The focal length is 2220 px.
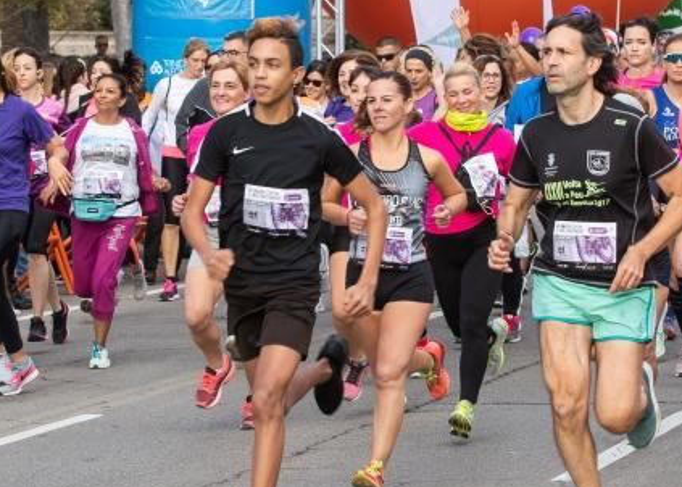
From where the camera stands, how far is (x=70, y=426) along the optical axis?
421 inches

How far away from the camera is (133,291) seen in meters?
18.1

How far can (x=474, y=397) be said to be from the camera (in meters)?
9.94

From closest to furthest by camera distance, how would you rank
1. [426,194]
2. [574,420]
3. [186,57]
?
1. [574,420]
2. [426,194]
3. [186,57]

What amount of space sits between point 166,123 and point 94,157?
365 centimetres

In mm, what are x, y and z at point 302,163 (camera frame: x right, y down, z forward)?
(-131, -270, 7516)

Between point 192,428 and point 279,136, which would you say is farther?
point 192,428

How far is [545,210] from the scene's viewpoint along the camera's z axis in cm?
772

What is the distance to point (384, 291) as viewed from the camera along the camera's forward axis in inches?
344

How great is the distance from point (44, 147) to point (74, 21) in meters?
54.1

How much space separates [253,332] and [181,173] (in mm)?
8446

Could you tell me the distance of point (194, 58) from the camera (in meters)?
16.7

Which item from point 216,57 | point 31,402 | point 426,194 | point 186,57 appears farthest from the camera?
point 186,57

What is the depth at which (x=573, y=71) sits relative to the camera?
7.55 meters

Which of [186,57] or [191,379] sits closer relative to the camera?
[191,379]

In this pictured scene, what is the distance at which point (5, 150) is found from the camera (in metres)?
11.6

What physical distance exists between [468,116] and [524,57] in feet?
10.9

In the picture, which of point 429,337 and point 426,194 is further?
point 429,337

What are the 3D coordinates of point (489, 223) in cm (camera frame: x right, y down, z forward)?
(70, -10, 1052)

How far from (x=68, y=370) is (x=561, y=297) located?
5847 mm

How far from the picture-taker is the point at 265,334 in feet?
24.3

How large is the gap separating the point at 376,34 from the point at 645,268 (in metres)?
29.6

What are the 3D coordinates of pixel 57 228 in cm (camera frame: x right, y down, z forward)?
(-227, -12, 1775)
